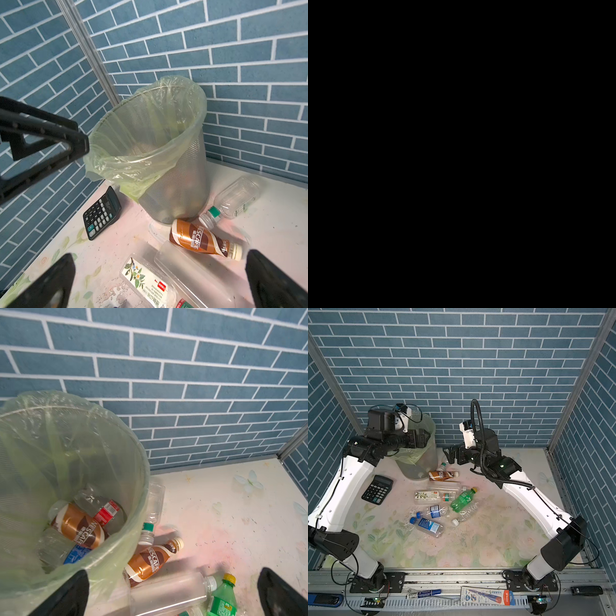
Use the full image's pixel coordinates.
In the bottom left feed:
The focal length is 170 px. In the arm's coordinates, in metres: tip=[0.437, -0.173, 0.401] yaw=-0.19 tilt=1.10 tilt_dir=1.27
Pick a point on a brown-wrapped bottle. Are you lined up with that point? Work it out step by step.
Brown-wrapped bottle: at (79, 529)
Going straight down, the gripper lands at: (135, 602)
Error right in the image ≈ -0.131 m
Error up in the image ≈ 0.115 m
Image right, in the arm's axes = (cos(yaw), sin(yaw)) = (cos(-0.19), sin(-0.19)) = (0.982, -0.189)
Image up, in the arm's axes = (-sin(yaw), cos(yaw)) = (0.189, 0.982)
Move = error right × image right + error up × image up = -0.131 × (0.982, -0.189) + 0.115 × (0.189, 0.982) = (-0.107, 0.138) m
Target = tip + move = (0.437, -0.173) + (-0.107, 0.138) = (0.330, -0.035) m
Distance to move = √((-0.107)² + 0.138²) = 0.175 m
Lined up (within 0.02 m)? 0.175 ≥ 0.02, so no
